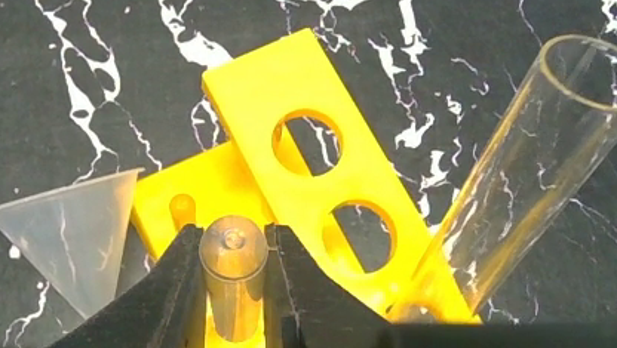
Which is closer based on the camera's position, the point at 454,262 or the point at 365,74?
the point at 454,262

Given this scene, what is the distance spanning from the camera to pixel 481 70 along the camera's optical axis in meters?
0.316

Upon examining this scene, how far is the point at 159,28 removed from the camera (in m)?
0.299

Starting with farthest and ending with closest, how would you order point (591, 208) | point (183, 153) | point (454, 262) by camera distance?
point (591, 208) > point (183, 153) > point (454, 262)

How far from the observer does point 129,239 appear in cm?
26.6

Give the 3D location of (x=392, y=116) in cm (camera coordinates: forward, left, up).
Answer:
(30.2, -3.8, 2.7)

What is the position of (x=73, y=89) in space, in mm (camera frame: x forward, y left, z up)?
(283, 107, 39)

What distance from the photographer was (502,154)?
0.409 ft

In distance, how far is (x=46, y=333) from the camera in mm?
251

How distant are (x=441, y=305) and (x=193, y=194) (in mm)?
123

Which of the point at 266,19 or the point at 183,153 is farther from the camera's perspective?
the point at 266,19

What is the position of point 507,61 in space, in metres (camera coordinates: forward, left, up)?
(0.320, -0.095, 0.055)

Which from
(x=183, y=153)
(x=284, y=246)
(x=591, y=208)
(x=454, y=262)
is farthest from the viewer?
(x=591, y=208)

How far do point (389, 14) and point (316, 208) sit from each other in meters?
0.161

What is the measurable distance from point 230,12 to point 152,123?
0.224 feet

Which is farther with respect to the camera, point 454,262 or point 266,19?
point 266,19

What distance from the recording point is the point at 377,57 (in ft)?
1.018

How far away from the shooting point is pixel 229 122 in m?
0.193

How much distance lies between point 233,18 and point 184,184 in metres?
0.093

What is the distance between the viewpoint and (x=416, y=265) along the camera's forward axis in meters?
0.188

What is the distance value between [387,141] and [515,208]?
16.9 centimetres

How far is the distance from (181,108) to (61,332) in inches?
4.28

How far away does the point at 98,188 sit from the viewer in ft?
0.880
